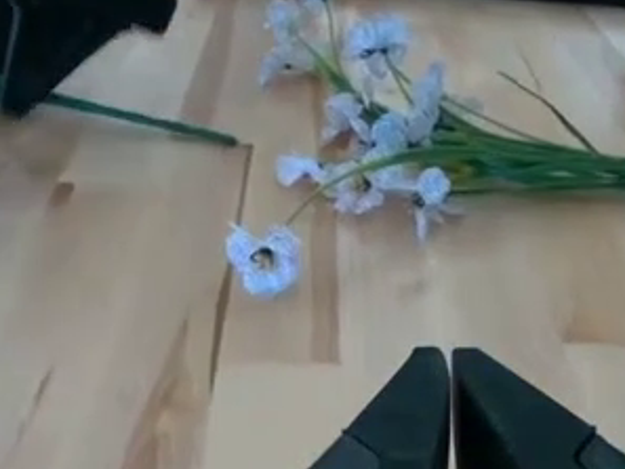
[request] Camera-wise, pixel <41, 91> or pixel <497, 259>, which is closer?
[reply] pixel <497, 259>
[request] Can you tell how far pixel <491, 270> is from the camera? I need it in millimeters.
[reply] 292
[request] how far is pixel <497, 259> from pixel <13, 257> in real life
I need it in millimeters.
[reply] 202
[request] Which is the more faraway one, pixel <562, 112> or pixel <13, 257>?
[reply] pixel <562, 112>
